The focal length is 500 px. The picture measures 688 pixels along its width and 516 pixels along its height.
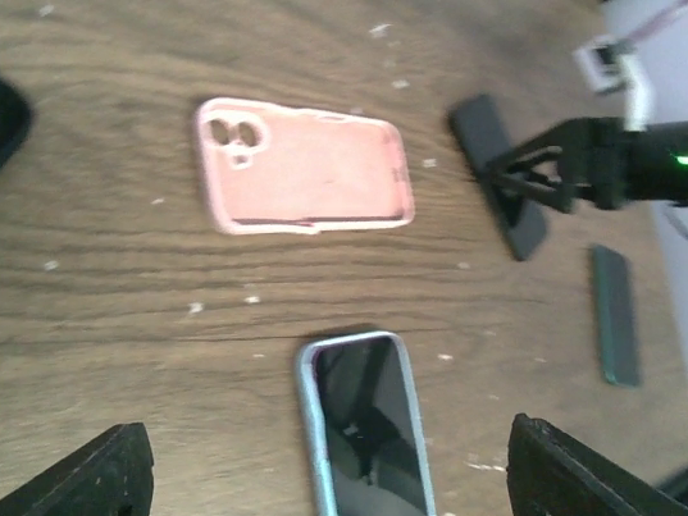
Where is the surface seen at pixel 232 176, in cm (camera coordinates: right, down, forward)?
(-6.3, -4.6, 28.1)

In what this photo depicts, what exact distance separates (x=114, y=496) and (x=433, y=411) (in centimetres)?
28.6

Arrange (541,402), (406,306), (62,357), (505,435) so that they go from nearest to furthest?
(62,357), (406,306), (505,435), (541,402)

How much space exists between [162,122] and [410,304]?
19.7 cm

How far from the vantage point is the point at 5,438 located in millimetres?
187

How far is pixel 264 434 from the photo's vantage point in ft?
0.846

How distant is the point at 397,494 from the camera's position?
0.952ft

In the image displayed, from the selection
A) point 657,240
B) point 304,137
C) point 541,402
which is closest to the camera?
point 304,137

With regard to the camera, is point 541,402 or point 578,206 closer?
point 541,402

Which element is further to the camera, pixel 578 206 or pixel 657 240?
pixel 657 240

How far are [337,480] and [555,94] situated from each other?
1.659 feet

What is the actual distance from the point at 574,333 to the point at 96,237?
434 mm

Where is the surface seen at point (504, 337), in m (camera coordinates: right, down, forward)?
(0.130, 0.065, 0.412)

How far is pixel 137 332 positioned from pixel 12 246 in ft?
0.208

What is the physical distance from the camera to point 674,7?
0.744m

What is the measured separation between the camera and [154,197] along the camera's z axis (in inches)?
9.80

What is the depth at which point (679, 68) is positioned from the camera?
73.0cm

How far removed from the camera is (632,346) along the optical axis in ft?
1.786

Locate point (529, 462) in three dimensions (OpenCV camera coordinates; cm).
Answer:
(3.4, 3.7, 9.2)

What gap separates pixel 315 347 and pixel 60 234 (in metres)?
0.140

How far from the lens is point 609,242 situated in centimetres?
58.5

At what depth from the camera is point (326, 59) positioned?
35.3cm

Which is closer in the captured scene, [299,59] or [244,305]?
[244,305]
